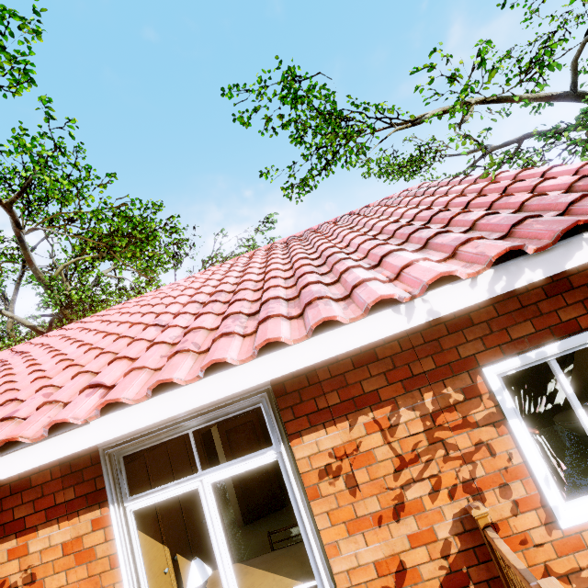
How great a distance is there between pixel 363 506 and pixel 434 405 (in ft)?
3.79

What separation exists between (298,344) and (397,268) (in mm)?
1259

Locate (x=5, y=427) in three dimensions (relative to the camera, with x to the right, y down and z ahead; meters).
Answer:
(-2.92, 1.35, 2.97)

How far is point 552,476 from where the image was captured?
2693mm

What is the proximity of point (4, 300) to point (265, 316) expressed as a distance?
30.0 metres

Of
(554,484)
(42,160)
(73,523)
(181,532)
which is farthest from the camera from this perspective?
(42,160)

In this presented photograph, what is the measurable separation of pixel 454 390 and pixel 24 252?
48.9 ft

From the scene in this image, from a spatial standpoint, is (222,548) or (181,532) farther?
(181,532)

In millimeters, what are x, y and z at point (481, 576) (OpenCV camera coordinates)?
(1616, 2430, 2529)

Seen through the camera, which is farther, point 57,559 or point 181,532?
point 181,532

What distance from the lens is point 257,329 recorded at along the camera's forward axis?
2.96 metres

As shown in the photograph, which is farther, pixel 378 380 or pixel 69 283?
pixel 69 283

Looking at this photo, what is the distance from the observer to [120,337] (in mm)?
4520

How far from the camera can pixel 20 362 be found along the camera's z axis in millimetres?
5840

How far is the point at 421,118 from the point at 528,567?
977cm

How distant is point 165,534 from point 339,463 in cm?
254

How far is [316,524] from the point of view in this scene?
2.77 m

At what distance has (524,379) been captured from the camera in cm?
289

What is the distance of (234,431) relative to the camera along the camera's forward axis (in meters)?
6.73

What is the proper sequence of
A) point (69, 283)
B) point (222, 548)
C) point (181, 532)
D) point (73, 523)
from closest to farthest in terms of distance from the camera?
point (222, 548) → point (73, 523) → point (181, 532) → point (69, 283)

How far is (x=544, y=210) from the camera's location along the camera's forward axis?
2975 mm

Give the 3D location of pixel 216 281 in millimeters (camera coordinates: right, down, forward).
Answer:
(-1656, -264, 6270)

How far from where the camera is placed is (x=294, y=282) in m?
3.97
